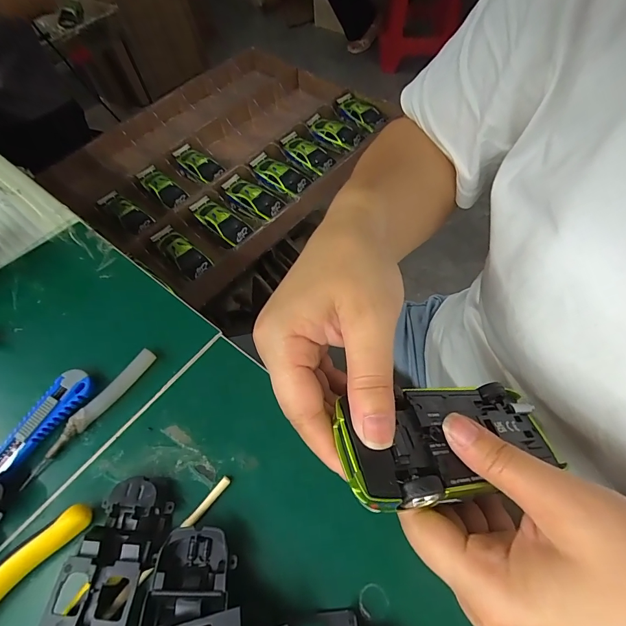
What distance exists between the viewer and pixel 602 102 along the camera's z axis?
7.00 inches

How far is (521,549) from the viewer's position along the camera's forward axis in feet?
0.47

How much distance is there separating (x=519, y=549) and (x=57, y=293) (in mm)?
355

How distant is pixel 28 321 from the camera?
0.965 feet

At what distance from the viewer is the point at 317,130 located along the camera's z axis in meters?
0.73

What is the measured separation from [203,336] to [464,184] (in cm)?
23.1

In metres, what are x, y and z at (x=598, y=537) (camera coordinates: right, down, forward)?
(0.102, 0.080, 0.130)

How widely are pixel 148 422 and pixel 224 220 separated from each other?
0.44 metres

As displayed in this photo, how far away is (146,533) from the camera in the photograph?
208 millimetres

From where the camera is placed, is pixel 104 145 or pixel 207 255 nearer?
pixel 207 255

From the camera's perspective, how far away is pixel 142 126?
2.553 ft

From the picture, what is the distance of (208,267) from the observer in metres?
0.57

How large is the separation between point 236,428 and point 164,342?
0.09 meters

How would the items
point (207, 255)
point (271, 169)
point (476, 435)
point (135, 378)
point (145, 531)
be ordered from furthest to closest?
point (271, 169)
point (207, 255)
point (135, 378)
point (145, 531)
point (476, 435)

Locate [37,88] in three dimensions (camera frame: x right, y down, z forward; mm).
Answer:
(-516, -421, 686)

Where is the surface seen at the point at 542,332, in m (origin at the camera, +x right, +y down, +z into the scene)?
(0.140, 0.012, 0.224)

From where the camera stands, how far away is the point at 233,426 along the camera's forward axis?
0.804 ft

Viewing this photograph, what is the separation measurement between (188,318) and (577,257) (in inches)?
10.36

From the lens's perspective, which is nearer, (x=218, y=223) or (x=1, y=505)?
(x=1, y=505)

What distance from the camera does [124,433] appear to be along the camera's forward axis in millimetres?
247

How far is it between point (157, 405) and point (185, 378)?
0.03m

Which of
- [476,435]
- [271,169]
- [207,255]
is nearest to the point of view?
[476,435]

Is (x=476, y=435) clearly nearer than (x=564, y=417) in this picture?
Yes
